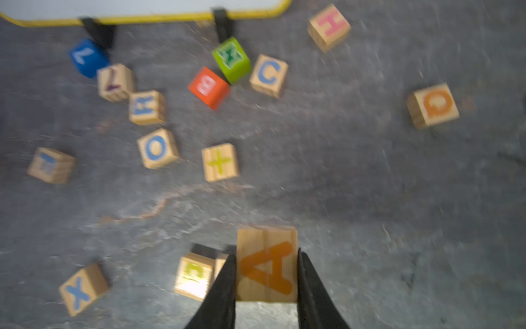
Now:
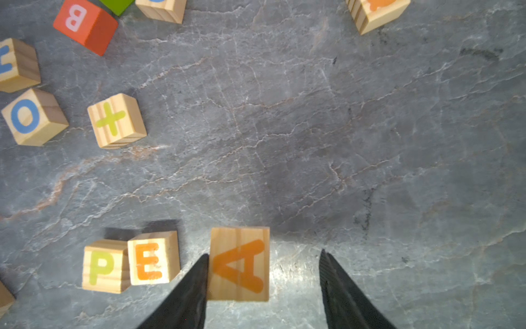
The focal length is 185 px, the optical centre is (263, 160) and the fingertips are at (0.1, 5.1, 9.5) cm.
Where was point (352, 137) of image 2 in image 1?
[404, 207]
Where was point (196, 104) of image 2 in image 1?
[280, 158]
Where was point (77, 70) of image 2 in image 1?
[193, 117]
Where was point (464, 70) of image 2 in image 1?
[499, 169]
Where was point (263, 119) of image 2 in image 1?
[331, 180]
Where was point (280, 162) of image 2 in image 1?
[342, 216]
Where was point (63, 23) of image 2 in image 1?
[195, 87]
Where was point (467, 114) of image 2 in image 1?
[501, 205]
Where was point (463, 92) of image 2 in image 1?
[498, 187]
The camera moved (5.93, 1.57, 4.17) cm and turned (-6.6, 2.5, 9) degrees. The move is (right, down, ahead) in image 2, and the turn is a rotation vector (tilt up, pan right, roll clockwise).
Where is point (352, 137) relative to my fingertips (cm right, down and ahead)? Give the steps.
Match in image 1: (404, 207)
Lens distortion: small
With the camera's turn undone = (404, 207) rotated by (6.6, -2.5, -9) degrees = (393, 163)
Shift in x = 393 - 352 = 41 px
Pixels from centre = 393 - 263 = 130 px
Depth = (focal length * move right - pixels from centre * move ahead) / shift = (185 * 5.93 - 130 * 4.17) / 41 = (1097.05 - 542.1) / 41 = 554.95 / 41 = 13.5 cm
Right of the camera = (x - centre x) * depth / focal length = (352 - 263) * 13.5 / 185 = 6.5 cm
Down from the camera = (y - centre y) * depth / focal length = (137 - 160) * 13.5 / 185 = -1.7 cm
Offset = (right, down, depth) - fingertips = (6.5, -1.7, 13.5) - (0.1, 5.1, 9.5) = (6.4, -6.8, 4.0) cm
Between the fingers? no
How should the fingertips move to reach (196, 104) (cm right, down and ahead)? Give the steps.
Match in image 1: (280, 158)
Lens distortion: small
With the camera's turn undone = (280, 158) rotated by (6.6, -2.5, -9) degrees = (270, 135)
Shift in x = 270 - 196 = 74 px
Pixels from centre = 270 - 263 = 7 px
Depth = (focal length * move right - pixels from centre * move ahead) / shift = (185 * 5.93 - 7 * 4.17) / 74 = (1097.05 - 29.19) / 74 = 1067.86 / 74 = 14.4 cm
Right of the camera ≈ -5.3 cm
Down from the camera ≈ -4.2 cm
Offset = (right, down, depth) - fingertips = (-5.3, -4.2, 14.4) - (0.1, 5.1, 9.5) = (-5.4, -9.3, 4.9) cm
Between the fingers? no
